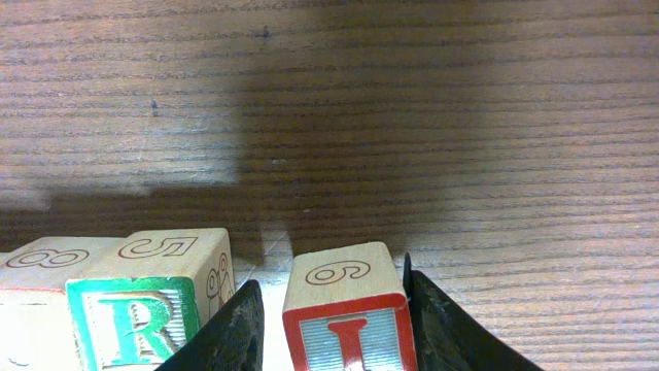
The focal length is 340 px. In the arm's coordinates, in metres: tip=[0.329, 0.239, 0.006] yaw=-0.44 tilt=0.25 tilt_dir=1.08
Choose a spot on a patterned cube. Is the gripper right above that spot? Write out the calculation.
Patterned cube: pixel (37, 343)
Where the gripper would land: (325, 306)
Offset right in the image: about -0.068 m
Offset up in the image: about 0.000 m
Image right, in the arm's axes = (cos(yaw), sin(yaw)) = (cos(-0.44), sin(-0.44)) = (0.905, -0.426)
Image up, in the arm's axes = (-sin(yaw), cos(yaw)) = (0.426, 0.905)
Move = offset right * image right + offset up * image up = -0.068 * (0.905, -0.426) + 0.000 * (0.426, 0.905) = (-0.062, 0.029) m
New position = tip + move = (0.329, 0.239) + (-0.062, 0.029) = (0.267, 0.268) m
Distance to move = sqrt((-0.062)^2 + 0.029^2) = 0.068 m
Lined up (within 0.02 m)? 0.068 >= 0.02, so no
